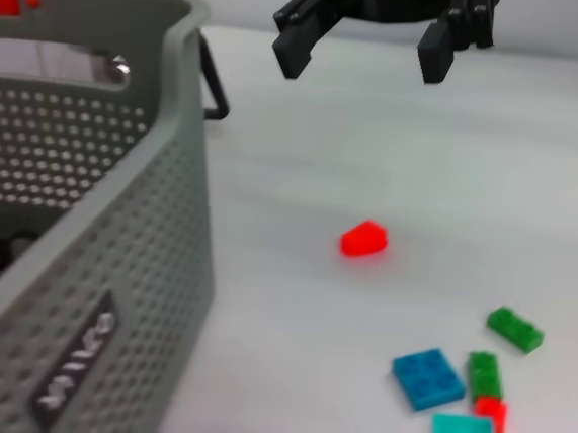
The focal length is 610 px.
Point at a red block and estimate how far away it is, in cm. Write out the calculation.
Pixel: (365, 240)
Opposite edges: (341, 251), (384, 230)
Span in pixels = √((384 − 341)² + (251 − 230)²) = 48 px
True span ≈ 3.7 cm
Distance = focal length × true span / span in pixels = 610 × 3.7 / 48 = 47.0 cm
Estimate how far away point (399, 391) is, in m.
0.351
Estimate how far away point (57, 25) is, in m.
0.371
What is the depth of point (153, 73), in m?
0.369
